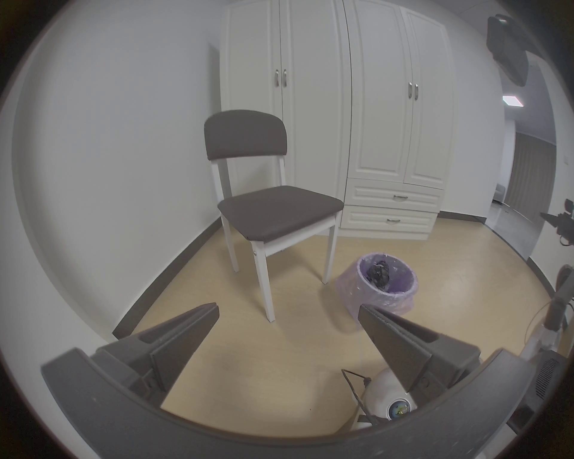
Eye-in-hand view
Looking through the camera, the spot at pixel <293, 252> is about 39.6 inches away.
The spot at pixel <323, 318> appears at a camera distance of 23.4 inches.
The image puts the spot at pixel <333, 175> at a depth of 36.3 inches.
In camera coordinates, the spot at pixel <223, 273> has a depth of 33.1 inches.
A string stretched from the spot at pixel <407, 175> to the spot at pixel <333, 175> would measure 20.1 inches.
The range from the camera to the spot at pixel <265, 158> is 36.4 inches.
